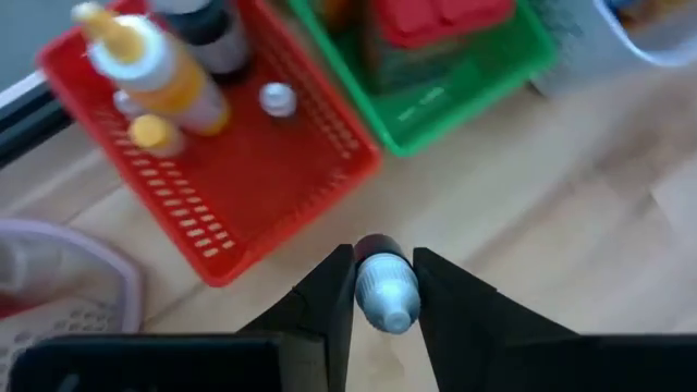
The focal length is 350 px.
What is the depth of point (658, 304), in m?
0.257
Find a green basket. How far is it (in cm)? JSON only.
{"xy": [410, 115], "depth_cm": 24.8}
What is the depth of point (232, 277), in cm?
17.8
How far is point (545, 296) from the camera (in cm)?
25.2
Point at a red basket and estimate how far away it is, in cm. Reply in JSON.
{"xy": [231, 196], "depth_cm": 23.6}
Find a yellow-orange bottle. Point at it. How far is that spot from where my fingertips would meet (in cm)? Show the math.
Where the fingertips would meet: at (384, 261), depth ≈ 11.0 cm
Yellow-orange bottle: at (138, 56), depth ≈ 14.1 cm
Forward = object depth - fingertip depth = 14.1 - 11.0 = 3.1 cm
Right of the fingertips ≈ -9.6 cm
Down from the fingertips ≈ -7.7 cm
Total distance = √(forward² + right² + down²) = √(3.1² + (-9.6)² + (-7.7)²) = 12.7 cm
